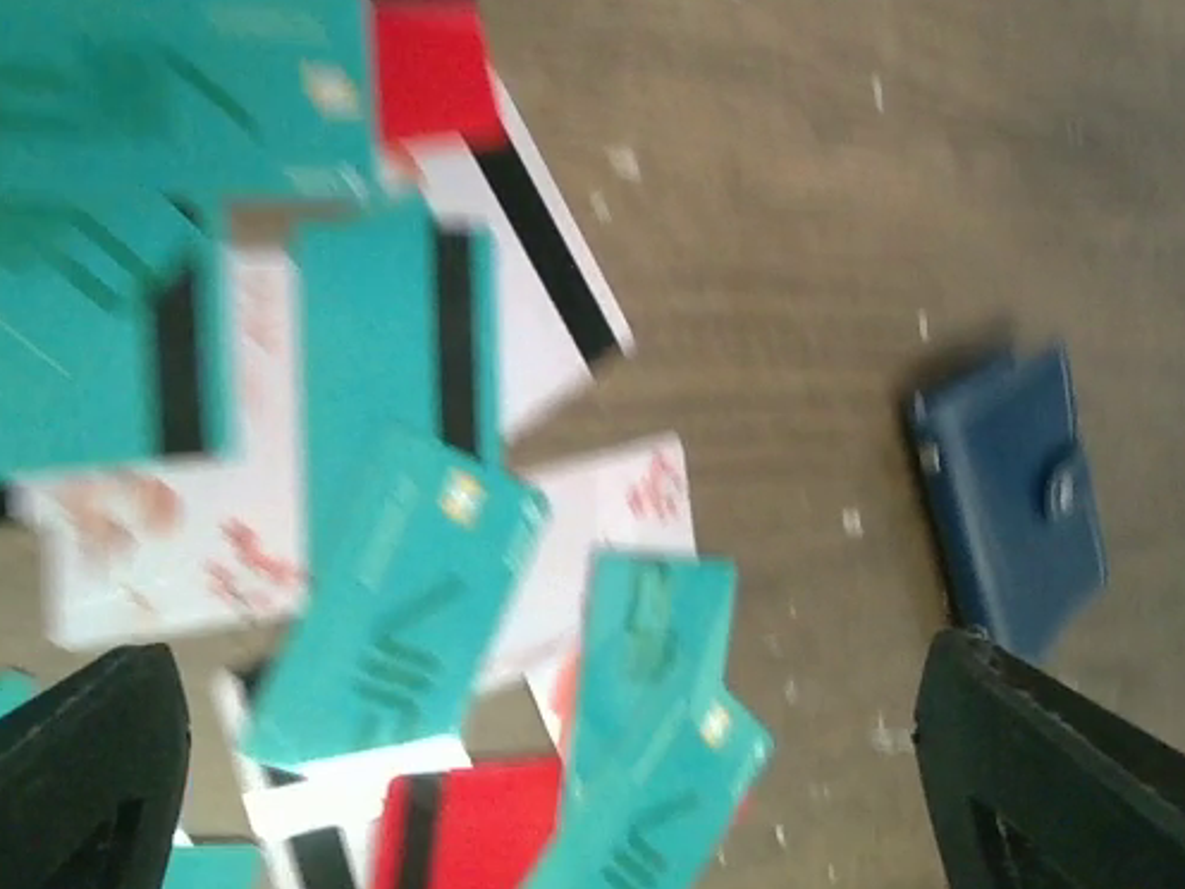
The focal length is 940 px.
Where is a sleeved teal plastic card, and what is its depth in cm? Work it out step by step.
Location: (376, 670)
Endpoints: (340, 754), (464, 456)
Size in pixels = √((464 − 340)² + (754 − 456)²) = 323 px
True size ≈ 7.9 cm
Depth = focal length × true size ÷ size in pixels = 940 × 7.9 ÷ 323 = 23.0 cm
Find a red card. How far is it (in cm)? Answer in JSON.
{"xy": [467, 835], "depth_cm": 24.5}
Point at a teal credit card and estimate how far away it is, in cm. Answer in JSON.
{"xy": [629, 854], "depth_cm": 27.1}
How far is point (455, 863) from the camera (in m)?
0.243
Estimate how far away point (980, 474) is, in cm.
32.4
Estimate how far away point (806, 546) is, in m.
0.311
